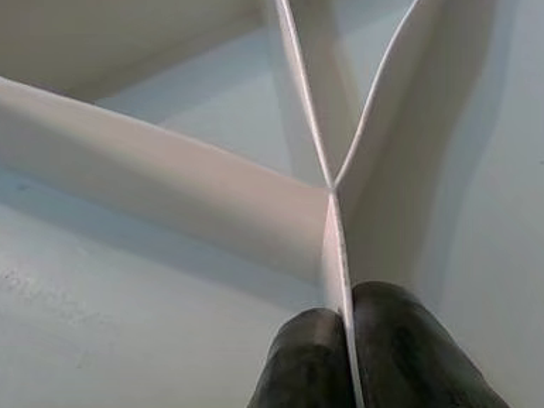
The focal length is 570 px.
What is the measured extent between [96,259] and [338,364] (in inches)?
2.80

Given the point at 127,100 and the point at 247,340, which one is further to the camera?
the point at 127,100

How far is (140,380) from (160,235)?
33 mm

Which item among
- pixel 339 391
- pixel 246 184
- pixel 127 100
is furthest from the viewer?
pixel 127 100

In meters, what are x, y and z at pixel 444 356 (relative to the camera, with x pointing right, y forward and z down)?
(0.022, 0.070, 0.019)

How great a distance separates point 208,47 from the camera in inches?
6.75

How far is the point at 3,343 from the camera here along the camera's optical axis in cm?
11.6

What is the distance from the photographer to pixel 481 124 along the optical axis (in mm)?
150

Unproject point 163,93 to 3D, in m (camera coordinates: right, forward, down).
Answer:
(-0.030, 0.162, -0.030)

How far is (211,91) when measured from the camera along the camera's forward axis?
0.529 ft

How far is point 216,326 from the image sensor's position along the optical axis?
0.12 metres

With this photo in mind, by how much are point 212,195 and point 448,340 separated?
5.6 centimetres

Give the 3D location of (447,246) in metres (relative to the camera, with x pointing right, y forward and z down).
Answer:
(0.039, 0.126, 0.010)

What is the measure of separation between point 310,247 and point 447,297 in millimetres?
32

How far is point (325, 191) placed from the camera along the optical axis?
0.10m

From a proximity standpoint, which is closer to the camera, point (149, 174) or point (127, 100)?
point (149, 174)

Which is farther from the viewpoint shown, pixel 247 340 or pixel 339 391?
pixel 247 340

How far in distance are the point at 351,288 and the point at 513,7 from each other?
0.13 m

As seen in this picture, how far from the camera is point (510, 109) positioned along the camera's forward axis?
154mm

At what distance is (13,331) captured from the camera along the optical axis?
0.387 ft

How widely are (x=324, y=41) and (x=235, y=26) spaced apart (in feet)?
0.09

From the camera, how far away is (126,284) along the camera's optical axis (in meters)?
0.12

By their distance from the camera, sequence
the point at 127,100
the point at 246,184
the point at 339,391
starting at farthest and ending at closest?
the point at 127,100 → the point at 246,184 → the point at 339,391
